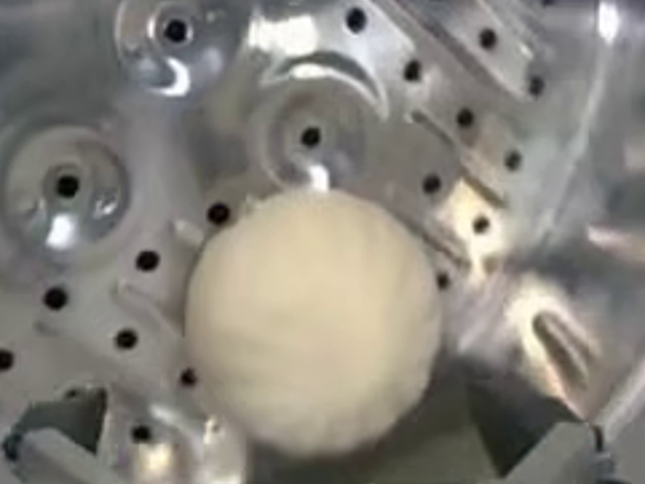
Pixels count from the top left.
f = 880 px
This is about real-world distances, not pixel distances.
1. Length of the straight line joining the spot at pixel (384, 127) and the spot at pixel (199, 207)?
61 mm
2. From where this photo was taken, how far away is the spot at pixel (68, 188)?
238 mm
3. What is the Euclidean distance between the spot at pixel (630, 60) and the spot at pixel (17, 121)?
187 mm
